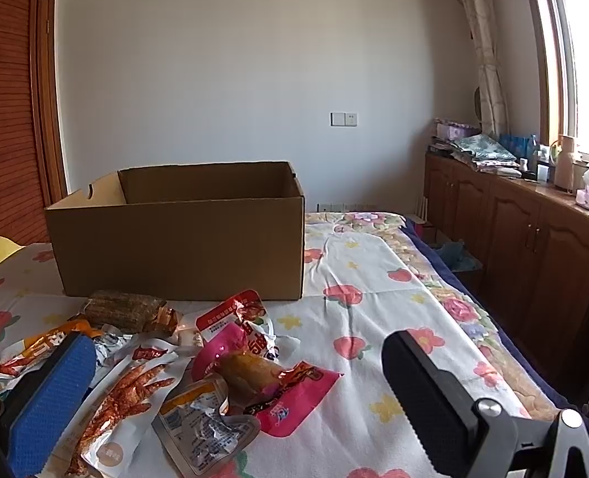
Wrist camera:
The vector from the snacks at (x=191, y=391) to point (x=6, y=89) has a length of 124.2 cm.
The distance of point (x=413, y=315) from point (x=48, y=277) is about 49.5 cm.
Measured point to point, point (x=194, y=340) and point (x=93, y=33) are 231.9 cm apart.
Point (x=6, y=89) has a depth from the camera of 78.7 cm.
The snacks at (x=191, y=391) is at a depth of 23.5 cm.
